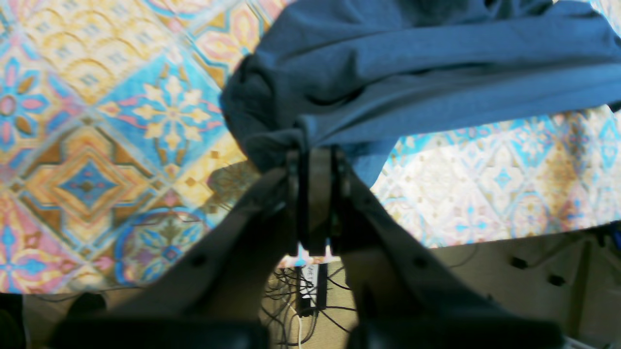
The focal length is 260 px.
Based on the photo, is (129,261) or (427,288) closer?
(427,288)

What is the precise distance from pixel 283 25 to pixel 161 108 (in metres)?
0.136

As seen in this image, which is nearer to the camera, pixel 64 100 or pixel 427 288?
pixel 427 288

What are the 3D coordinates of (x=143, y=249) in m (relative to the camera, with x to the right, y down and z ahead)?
(-0.153, 0.064, 0.233)

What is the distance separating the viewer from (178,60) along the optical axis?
0.238m

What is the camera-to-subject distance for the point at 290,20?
0.809 feet

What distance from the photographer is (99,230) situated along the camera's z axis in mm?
222

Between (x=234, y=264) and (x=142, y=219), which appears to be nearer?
(x=234, y=264)

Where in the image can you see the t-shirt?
[437, 73]

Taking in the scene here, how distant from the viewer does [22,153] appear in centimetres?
20.4

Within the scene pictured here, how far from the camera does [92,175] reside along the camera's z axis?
0.220m

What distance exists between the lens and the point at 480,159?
14.46 inches

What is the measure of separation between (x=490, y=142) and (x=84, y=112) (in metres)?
0.467

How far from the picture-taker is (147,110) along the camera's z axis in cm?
23.1

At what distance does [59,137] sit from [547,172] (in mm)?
615

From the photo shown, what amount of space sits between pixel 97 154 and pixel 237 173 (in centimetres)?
11.5

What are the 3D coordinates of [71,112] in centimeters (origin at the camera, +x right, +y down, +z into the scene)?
(-20.0, -5.4, 21.3)

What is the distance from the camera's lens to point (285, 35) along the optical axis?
0.796 feet
